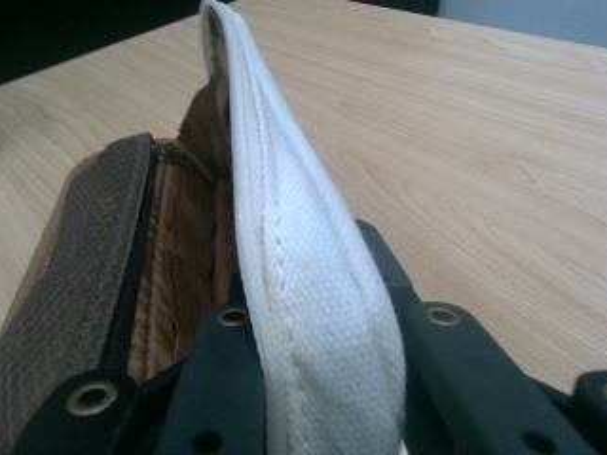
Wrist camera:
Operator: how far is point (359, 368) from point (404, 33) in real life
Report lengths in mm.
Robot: 446 mm
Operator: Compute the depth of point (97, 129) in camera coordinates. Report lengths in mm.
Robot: 337 mm
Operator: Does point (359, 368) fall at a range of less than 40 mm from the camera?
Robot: no
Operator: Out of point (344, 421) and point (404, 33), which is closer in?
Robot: point (344, 421)
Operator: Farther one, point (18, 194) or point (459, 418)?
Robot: point (18, 194)
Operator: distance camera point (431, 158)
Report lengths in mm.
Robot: 272 mm
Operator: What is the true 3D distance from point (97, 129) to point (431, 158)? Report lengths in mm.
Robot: 267 mm
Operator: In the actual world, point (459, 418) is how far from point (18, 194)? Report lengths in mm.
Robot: 319 mm
